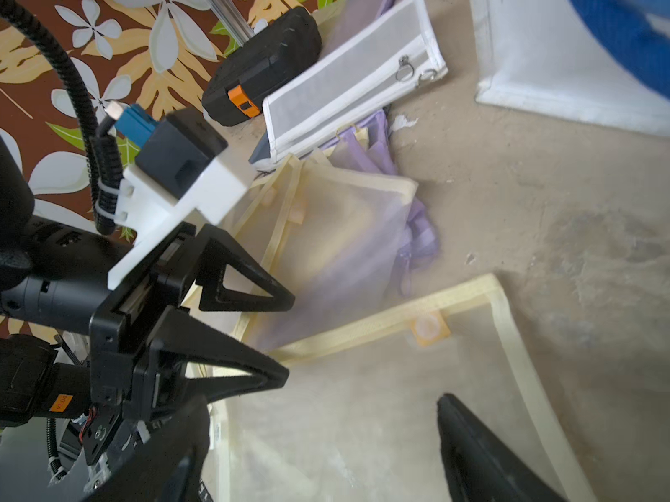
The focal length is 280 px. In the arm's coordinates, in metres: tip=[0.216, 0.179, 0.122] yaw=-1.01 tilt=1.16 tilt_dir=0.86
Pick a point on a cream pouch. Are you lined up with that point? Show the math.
Cream pouch: pixel (399, 413)
Going straight down, the gripper lands at: (426, 433)
Error right in the picture: about -0.015 m
Error up in the picture: about 0.012 m
Picture right, in the arm's axes = (cos(yaw), sin(yaw)) = (cos(-1.01), sin(-1.01)) = (0.532, -0.847)
Picture up, in the arm's axes = (-sin(yaw), cos(yaw)) = (0.847, 0.532)
Move = error right * picture right + error up * picture up = -0.015 * (0.532, -0.847) + 0.012 * (0.847, 0.532) = (0.002, 0.019) m
New position = tip + move = (0.216, 0.179) + (0.002, 0.019) = (0.218, 0.198) m
Length of the move = sqrt(0.002^2 + 0.019^2) = 0.019 m
Lined up (within 0.02 m)? 0.019 < 0.02, so yes
